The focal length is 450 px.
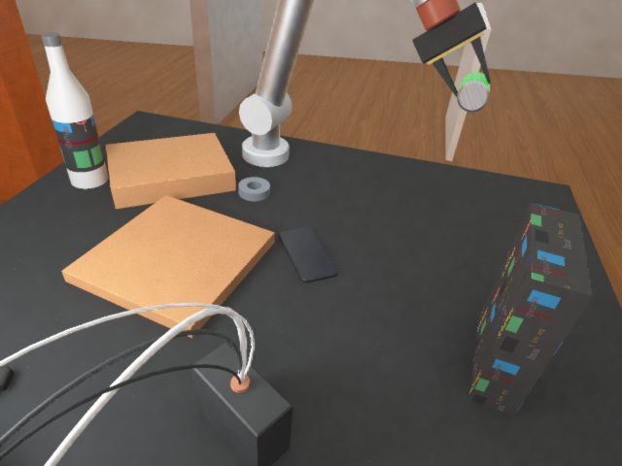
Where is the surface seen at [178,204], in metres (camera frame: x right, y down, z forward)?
(-0.264, -0.057, 0.889)

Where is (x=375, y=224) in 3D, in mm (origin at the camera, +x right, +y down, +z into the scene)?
(134, -17, 923)

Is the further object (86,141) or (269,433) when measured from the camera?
(86,141)

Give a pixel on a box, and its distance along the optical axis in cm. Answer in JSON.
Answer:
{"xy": [171, 260], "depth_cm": 75.8}

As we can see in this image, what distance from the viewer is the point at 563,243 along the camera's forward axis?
0.53m

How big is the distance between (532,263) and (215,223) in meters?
0.56

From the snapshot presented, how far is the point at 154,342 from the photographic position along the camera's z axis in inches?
16.04

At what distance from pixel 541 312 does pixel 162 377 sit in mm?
485

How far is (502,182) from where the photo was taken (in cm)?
110.0

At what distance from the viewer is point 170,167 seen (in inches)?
37.41

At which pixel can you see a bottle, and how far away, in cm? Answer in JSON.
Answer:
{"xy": [73, 119], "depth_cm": 86.2}

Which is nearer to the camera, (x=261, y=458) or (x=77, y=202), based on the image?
(x=261, y=458)

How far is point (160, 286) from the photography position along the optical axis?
0.71 m

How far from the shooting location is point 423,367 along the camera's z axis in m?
0.65

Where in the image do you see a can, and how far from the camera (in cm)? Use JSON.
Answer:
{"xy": [473, 92], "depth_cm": 75.7}

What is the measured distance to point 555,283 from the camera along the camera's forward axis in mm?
468

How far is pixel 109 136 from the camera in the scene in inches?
45.12

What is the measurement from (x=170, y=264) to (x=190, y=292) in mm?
78

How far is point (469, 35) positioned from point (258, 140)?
0.51m

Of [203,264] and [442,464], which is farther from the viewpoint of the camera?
[203,264]
